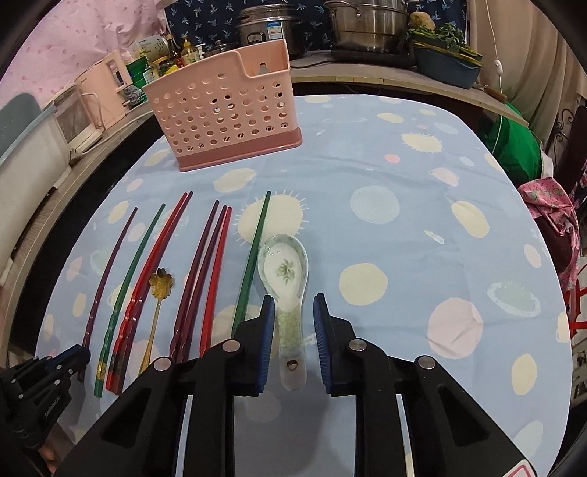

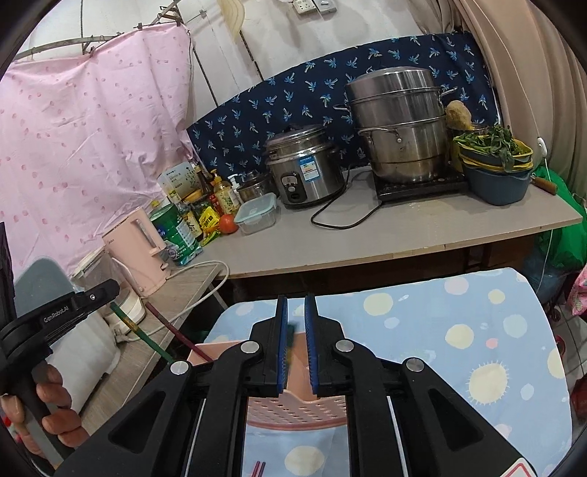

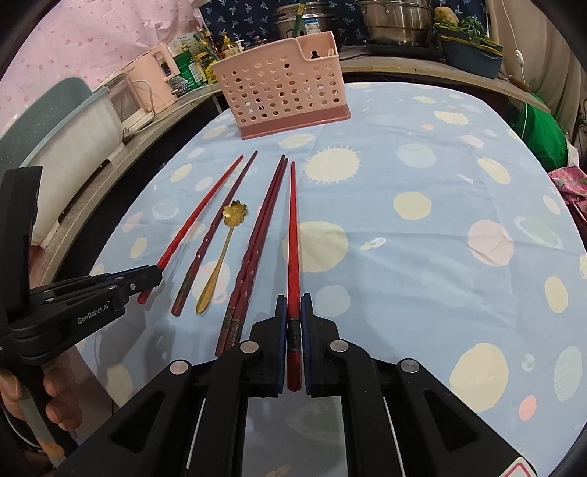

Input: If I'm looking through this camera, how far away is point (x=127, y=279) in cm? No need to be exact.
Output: Roughly 14 cm from the viewpoint.
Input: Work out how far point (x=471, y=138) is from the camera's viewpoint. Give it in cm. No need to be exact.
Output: Maybe 22 cm.
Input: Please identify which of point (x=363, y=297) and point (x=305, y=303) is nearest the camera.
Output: It looks like point (x=305, y=303) is nearer.
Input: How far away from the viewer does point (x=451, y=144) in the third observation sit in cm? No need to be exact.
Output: Looks like 22 cm.
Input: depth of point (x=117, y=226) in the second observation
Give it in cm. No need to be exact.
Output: Roughly 51 cm.
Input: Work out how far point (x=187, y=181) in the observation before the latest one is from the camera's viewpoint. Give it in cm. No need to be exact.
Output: Roughly 102 cm from the viewpoint.
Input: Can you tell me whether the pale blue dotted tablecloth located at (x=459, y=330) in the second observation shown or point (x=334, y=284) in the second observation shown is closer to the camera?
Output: The closer one is the pale blue dotted tablecloth located at (x=459, y=330) in the second observation shown.
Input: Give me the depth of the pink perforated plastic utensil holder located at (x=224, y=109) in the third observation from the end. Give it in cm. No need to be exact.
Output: Depth: 23 cm.
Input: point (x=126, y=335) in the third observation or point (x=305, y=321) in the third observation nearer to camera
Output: The nearer one is point (x=305, y=321) in the third observation.
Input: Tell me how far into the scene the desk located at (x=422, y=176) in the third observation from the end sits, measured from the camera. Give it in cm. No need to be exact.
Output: 21 cm or so.
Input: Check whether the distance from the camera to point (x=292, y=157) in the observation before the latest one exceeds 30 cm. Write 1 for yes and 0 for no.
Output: 1
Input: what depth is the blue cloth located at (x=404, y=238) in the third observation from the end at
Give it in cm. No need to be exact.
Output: The depth is 17 cm.
